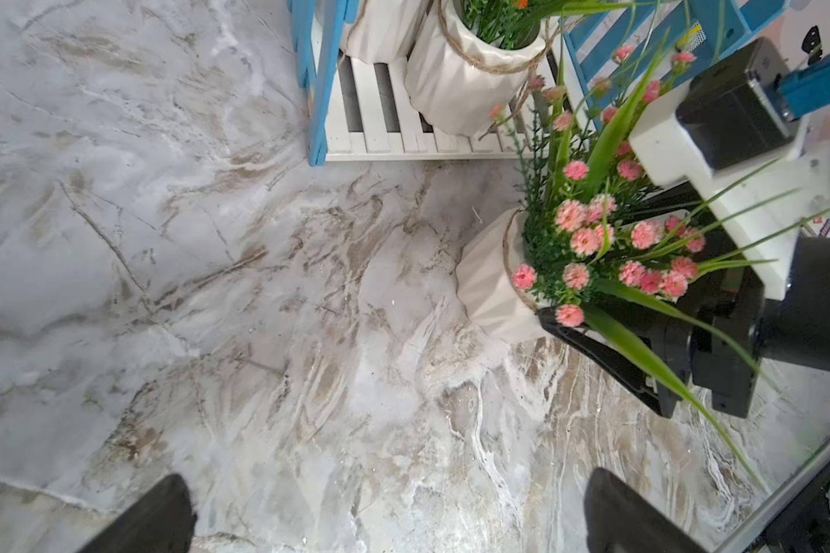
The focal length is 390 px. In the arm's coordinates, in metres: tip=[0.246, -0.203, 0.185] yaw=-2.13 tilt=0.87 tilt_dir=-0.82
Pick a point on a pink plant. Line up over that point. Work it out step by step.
Pink plant: pixel (574, 277)
Spot straight below the gripper: (312, 452)
Error right in the picture ≈ 0.123 m
Error up in the picture ≈ 0.084 m
Picture right, in the arm's axes = (cos(yaw), sin(yaw)) = (cos(-2.13), sin(-2.13)) = (-0.531, -0.848)
Picture up, in the arm's axes = (-sin(yaw), cos(yaw)) = (0.848, -0.531)
Move = error right × picture right + error up × picture up = 0.123 × (-0.531, -0.848) + 0.084 × (0.848, -0.531) = (0.006, -0.149) m
Target = tip + move = (0.246, -0.203) + (0.006, -0.149) = (0.252, -0.352) m
Length of the move = √(0.006² + (-0.149)²) = 0.149 m
Lined up to begin with (within 0.02 m)? 0.149 ≥ 0.02, so no
